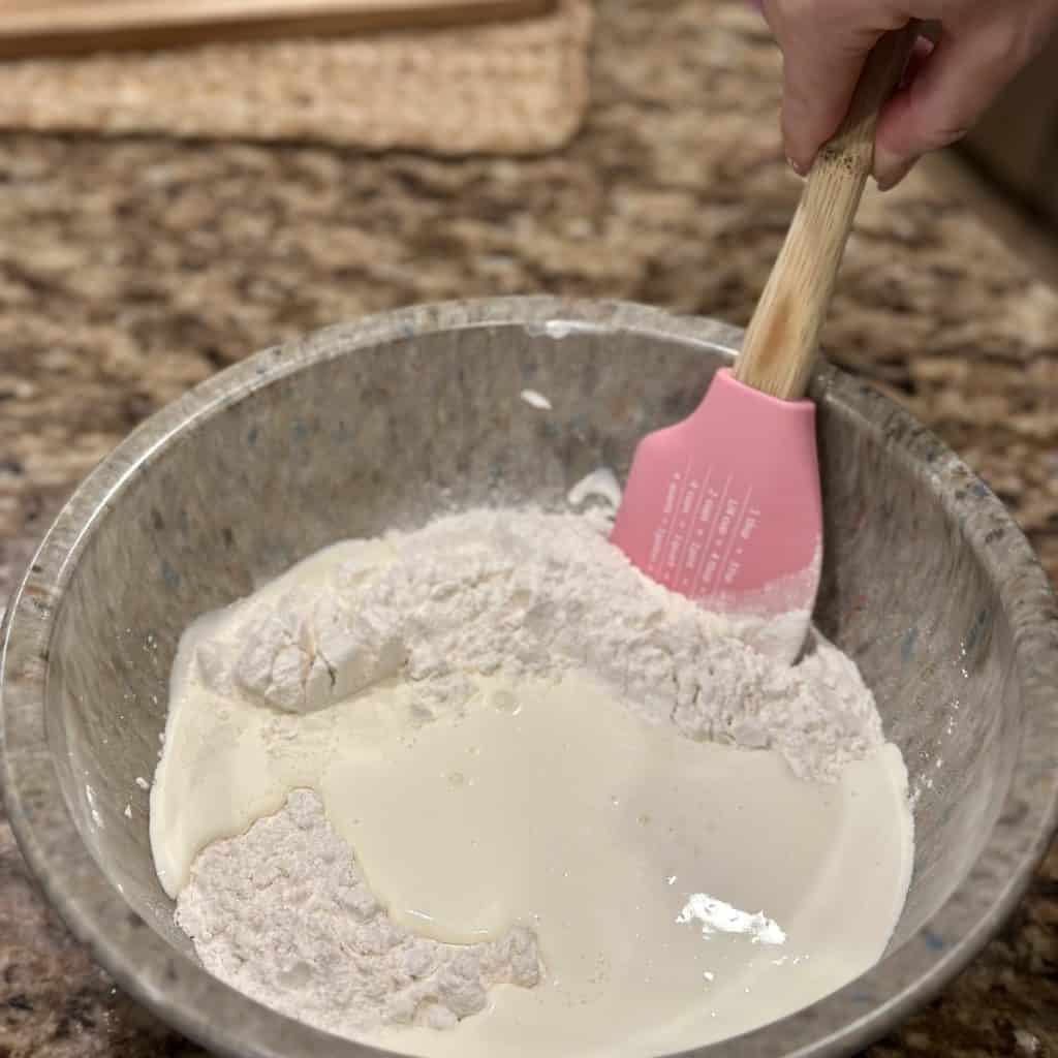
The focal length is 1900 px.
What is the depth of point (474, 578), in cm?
59.1
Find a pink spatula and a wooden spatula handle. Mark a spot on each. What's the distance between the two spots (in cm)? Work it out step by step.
Pink spatula: pixel (758, 422), depth ~ 57.7 cm
Wooden spatula handle: pixel (820, 235), depth ~ 56.2 cm
Gap in the image plane ~ 5.7 cm
Depth gap = 57.7 - 56.2 = 1.5 cm
Distance = sqrt(gap in the image plane**2 + depth gap**2) = sqrt(5.7**2 + 1.5**2) = 5.9 cm
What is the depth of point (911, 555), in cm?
56.9
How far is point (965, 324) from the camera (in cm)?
74.6
